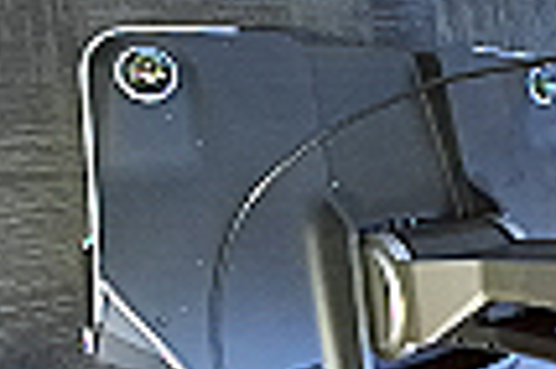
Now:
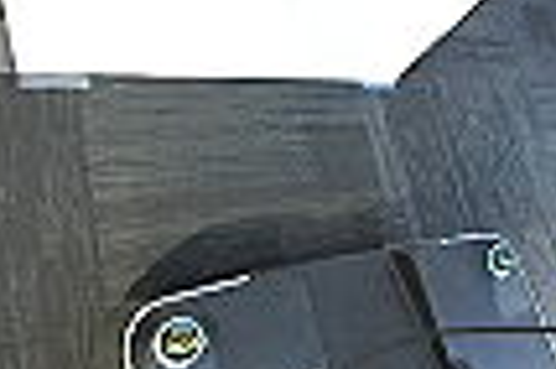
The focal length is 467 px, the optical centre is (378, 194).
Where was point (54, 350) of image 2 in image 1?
[31, 111]
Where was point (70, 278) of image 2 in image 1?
[49, 36]
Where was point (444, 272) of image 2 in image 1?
[473, 81]
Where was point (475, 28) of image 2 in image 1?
out of view
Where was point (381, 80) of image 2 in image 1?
out of view
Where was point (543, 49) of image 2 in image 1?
out of view
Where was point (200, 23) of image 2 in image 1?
out of view
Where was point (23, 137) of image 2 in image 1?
out of view
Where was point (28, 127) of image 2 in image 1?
out of view
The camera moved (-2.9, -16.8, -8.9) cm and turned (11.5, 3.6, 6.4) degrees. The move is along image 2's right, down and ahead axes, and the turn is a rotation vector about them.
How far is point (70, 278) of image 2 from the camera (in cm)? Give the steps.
Match in image 1: (49, 36)
Lens distortion: small
With the camera's turn undone = (49, 36) rotated by (-11.5, -3.6, -6.4) degrees = (7, 169)
Shift in y = 169 - 278 = -109 px
Pixels from centre = 169 - 194 = -25 px
Depth = (focal length * move down - pixels from centre * move ahead) / shift = (467 * (-16.8) - (-25) * (-8.9)) / (-109) = (-7845.6 - 222.5) / (-109) = -8068.1 / (-109) = 74.0 cm
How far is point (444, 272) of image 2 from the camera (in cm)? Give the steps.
Match in image 1: (473, 81)
Lens distortion: small
With the camera's turn undone = (473, 81) rotated by (-11.5, -3.6, -6.4) degrees = (433, 170)
Shift in y = 170 - 272 = -102 px
Pixels from centre = 170 - 194 = -24 px
Depth = (focal length * move down - pixels from centre * move ahead) / shift = (467 * (-16.8) - (-24) * (-8.9)) / (-102) = (-7845.6 - 213.6) / (-102) = -8059.2 / (-102) = 79.0 cm
